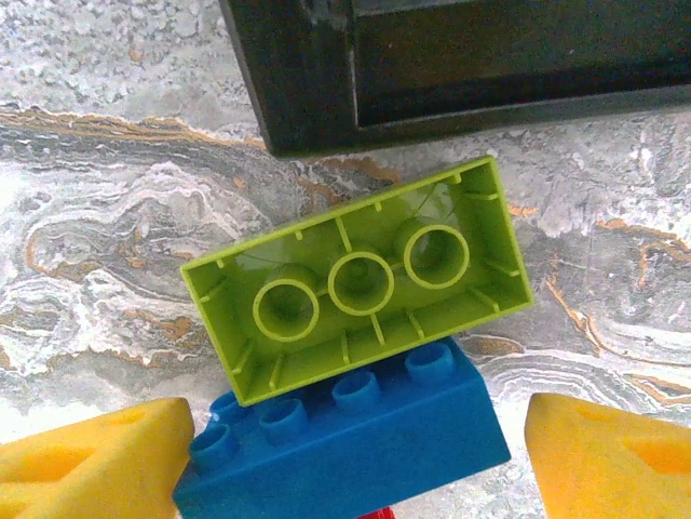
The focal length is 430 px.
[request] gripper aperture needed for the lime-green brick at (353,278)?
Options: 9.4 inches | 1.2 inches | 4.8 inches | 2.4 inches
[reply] 1.2 inches
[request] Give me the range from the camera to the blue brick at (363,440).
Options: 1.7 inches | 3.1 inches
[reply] 3.1 inches
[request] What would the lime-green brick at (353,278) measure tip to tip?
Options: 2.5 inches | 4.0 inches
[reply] 2.5 inches
